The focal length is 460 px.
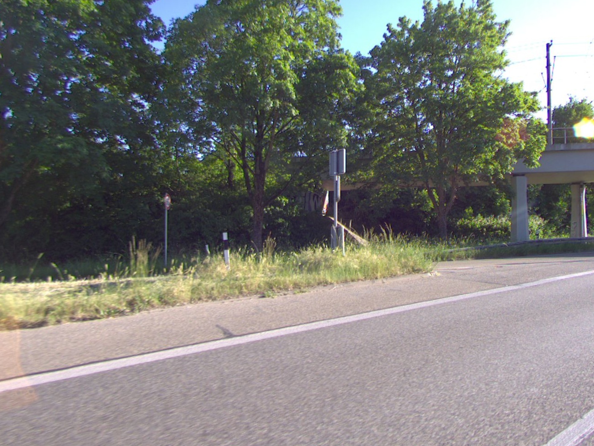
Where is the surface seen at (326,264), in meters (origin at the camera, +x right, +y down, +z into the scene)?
(0.71, 0.97, 10.91)

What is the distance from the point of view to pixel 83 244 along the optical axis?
24.3 metres

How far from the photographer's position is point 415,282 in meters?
10.4

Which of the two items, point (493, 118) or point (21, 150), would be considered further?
point (493, 118)

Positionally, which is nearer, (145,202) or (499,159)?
(499,159)

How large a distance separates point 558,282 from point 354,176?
18123 millimetres

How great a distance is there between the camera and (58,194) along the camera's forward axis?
24542 millimetres

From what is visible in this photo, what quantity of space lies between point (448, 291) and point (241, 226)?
16843 mm

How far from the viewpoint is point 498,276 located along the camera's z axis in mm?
11259

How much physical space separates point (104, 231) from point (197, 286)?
59.3 ft

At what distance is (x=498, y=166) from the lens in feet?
87.4

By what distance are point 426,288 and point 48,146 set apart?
1368cm

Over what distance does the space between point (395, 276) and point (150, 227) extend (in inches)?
652

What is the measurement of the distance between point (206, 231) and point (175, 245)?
7.12 ft

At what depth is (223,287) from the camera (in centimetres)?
857

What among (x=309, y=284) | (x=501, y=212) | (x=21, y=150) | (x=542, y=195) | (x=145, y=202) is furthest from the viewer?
(x=542, y=195)

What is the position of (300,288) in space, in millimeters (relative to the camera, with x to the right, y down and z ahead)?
(84, 1282, 9364)

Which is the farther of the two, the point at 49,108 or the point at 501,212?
the point at 501,212

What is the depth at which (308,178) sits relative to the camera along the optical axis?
81.0ft

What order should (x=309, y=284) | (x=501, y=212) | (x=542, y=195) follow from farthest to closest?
(x=542, y=195)
(x=501, y=212)
(x=309, y=284)

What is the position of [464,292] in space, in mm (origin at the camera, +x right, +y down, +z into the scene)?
(3329, 1323, 8943)

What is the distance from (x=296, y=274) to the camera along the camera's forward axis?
9648 mm

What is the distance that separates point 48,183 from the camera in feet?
70.1
